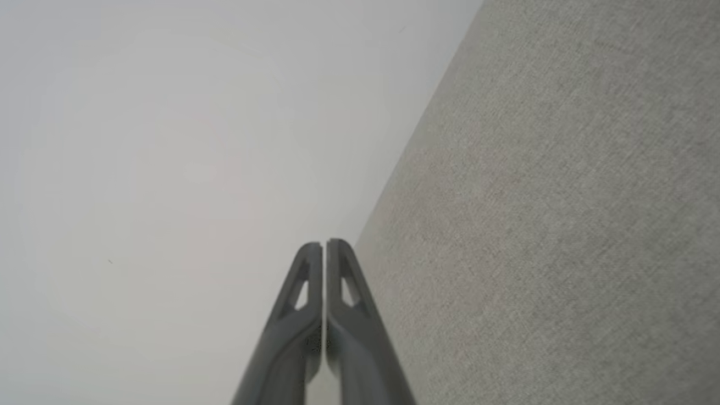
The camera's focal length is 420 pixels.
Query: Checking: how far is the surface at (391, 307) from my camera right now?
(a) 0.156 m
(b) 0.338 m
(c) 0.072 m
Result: b
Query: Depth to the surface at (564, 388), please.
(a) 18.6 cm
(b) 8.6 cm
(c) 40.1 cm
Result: a
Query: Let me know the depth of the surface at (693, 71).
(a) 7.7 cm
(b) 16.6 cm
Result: b
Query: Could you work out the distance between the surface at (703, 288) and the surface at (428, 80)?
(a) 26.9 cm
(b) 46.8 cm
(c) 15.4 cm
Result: b
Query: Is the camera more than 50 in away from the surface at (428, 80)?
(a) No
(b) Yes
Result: a
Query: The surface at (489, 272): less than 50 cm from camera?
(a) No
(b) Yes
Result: b
